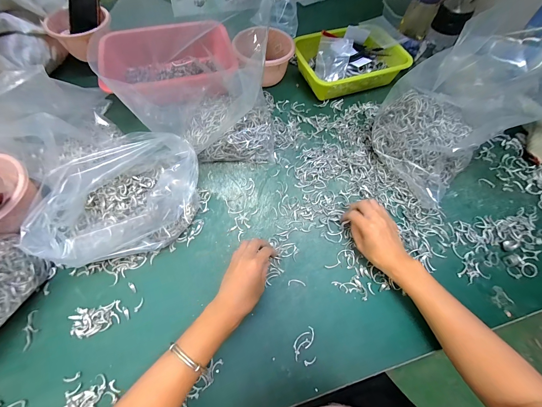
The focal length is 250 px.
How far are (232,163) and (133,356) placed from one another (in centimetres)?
37.7

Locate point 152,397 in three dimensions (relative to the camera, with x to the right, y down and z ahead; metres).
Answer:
(-0.129, 0.210, 0.276)

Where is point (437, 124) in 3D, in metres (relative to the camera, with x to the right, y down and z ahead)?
(0.334, -0.157, 0.511)

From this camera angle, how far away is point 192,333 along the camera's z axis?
32.5 cm

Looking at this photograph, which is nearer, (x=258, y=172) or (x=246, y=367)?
(x=246, y=367)

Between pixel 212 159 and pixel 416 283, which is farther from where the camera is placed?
pixel 212 159

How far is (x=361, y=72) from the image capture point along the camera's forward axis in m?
0.67

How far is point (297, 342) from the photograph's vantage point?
379 mm

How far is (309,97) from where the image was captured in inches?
26.05

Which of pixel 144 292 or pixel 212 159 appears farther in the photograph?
pixel 212 159

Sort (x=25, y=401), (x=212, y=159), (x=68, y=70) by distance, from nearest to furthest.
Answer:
(x=25, y=401)
(x=212, y=159)
(x=68, y=70)

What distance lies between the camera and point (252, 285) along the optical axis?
1.163 ft

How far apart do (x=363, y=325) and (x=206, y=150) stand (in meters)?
0.42

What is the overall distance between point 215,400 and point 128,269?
24.2 centimetres

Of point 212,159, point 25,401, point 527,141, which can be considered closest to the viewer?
point 25,401

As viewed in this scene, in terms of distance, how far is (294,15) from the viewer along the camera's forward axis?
2.689ft

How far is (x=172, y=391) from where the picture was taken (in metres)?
0.28

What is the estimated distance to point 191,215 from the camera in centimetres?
45.9

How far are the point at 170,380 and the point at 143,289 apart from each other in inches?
6.69

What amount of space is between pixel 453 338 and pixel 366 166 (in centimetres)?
32.8

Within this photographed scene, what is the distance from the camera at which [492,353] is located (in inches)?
12.18

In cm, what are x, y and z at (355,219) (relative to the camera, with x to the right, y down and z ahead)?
(13.8, 2.6, 41.4)

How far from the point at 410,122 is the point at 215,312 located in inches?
19.48
